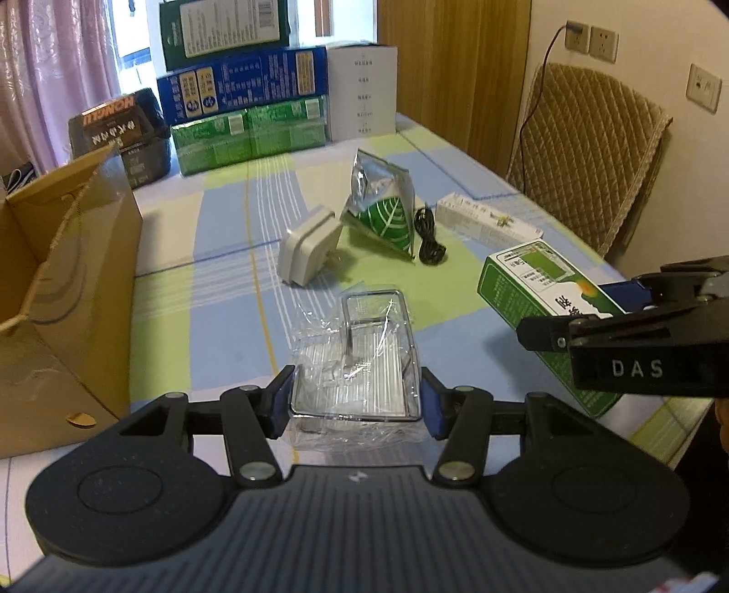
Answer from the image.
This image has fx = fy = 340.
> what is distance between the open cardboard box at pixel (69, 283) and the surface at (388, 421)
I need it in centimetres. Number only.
22.5
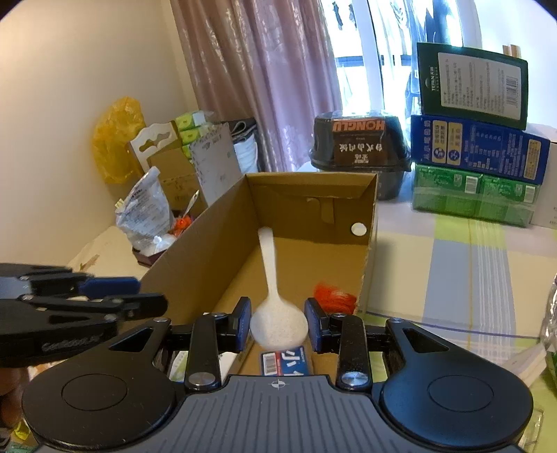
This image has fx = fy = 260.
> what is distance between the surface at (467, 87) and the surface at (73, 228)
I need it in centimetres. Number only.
174.2
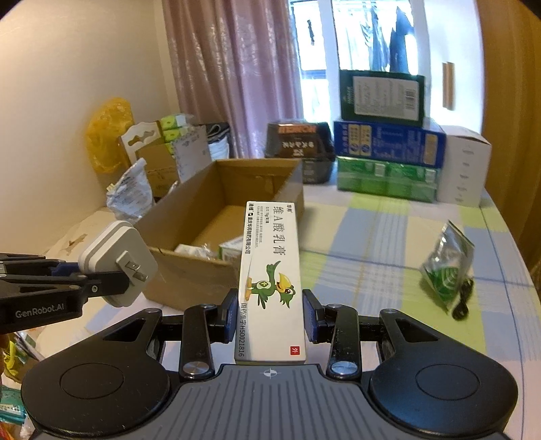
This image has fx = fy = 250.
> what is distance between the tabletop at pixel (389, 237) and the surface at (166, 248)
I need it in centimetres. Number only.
44.1
